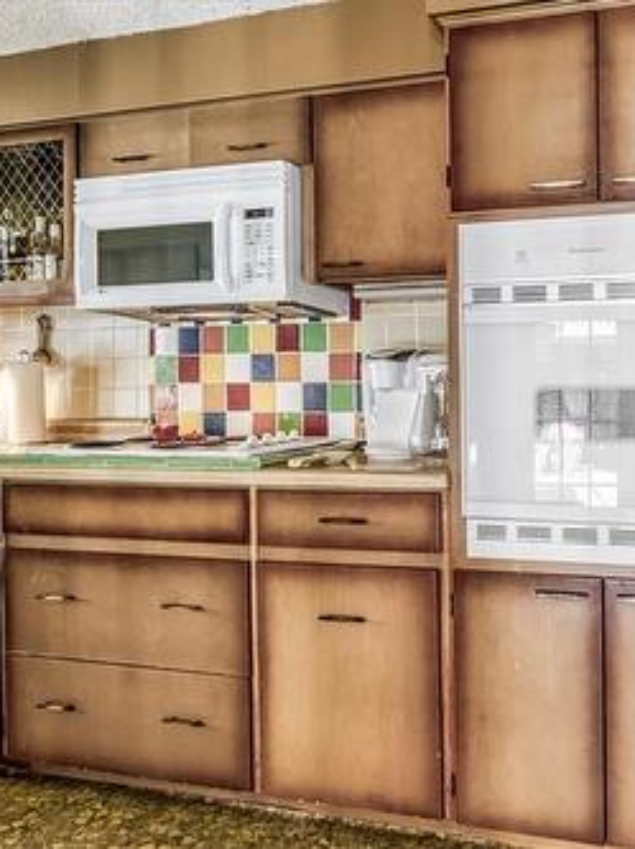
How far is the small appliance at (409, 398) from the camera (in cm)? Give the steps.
Endpoints: (403, 350), (403, 458)
True span ≈ 32.0 cm
Span in pixels = 458 - 350 = 108 px
Focal length ≈ 940 px
Depth = focal length × true span / span in pixels = 940 × 32.0 / 108 = 278.5 cm
